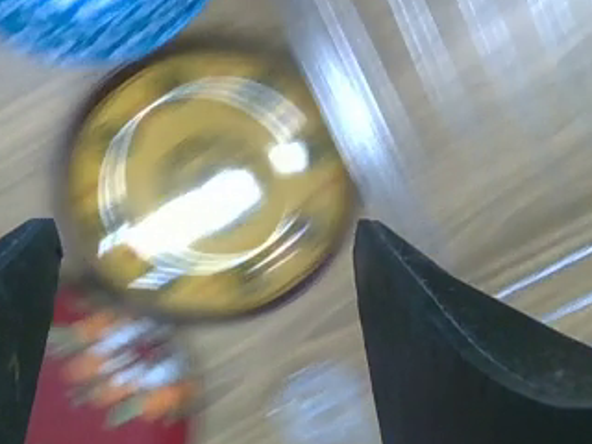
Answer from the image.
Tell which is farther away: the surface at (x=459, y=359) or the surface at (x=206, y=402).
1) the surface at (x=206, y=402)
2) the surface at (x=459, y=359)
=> 1
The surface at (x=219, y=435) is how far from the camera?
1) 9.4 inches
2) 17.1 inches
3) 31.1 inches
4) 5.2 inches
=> 2
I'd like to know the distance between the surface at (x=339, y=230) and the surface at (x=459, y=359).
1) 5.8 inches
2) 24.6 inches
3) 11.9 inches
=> 3
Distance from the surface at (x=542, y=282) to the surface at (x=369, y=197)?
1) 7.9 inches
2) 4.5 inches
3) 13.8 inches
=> 2
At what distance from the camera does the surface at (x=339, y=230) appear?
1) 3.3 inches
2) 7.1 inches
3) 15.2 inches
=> 3
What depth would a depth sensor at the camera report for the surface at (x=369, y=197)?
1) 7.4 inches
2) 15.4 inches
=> 2
